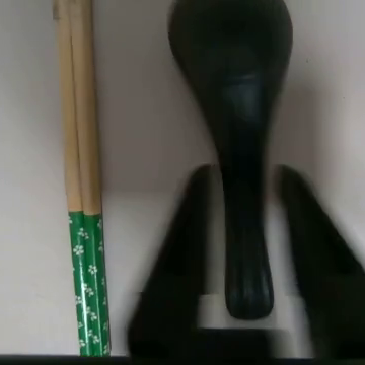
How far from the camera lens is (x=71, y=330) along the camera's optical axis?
6.54 inches

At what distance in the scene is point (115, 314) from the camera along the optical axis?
0.160 m

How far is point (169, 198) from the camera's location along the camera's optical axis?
0.486ft

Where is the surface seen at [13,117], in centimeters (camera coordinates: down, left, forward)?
(-2.7, 6.8, 14.4)

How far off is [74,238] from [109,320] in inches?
1.77

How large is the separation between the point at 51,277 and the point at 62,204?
0.036 metres

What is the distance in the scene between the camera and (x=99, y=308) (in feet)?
0.490

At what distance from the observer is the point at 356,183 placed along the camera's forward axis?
14.4cm

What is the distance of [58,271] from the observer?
6.27 inches

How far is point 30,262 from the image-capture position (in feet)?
0.520

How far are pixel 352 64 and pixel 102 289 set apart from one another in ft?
0.468

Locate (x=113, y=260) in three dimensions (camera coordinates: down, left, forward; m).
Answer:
(0.035, 0.030, 0.155)

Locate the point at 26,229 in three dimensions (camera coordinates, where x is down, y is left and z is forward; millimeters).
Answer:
(21, 68, 155)

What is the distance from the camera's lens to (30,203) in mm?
153

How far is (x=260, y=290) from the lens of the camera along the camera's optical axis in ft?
0.406

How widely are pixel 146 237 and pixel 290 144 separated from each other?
0.076 meters

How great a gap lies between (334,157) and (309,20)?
0.189 ft

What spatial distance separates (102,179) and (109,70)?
0.045m
